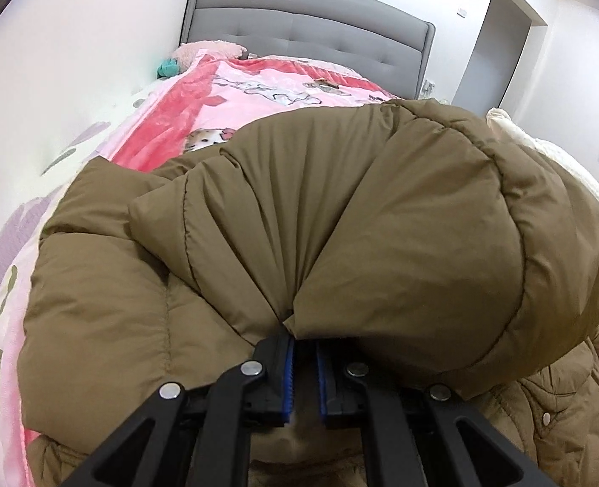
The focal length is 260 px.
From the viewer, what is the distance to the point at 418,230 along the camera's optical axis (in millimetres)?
81

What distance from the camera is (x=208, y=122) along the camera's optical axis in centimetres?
44.3

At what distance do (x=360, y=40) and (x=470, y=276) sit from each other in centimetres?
175.0

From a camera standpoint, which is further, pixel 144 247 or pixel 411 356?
pixel 144 247

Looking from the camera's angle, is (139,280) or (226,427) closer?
(226,427)

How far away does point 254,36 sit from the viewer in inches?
44.42

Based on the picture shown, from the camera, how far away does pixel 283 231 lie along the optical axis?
0.117m

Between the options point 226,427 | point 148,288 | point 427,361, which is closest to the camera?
point 226,427

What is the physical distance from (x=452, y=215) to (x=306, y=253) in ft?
0.206

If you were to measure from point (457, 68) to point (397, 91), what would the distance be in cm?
78.9

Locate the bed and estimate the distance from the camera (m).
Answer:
(236,95), 0.626 m

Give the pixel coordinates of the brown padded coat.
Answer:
(355,227)

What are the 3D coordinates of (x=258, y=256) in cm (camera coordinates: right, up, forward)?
(-1.8, -0.6, 11.6)

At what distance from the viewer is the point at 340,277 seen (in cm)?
9.0

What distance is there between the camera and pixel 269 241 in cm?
11.7

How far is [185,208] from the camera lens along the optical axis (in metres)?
0.126

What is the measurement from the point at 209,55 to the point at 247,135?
115.8 centimetres

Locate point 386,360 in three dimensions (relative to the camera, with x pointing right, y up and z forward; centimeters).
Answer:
(2.8, -3.8, 7.7)

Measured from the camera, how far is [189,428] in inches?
2.21
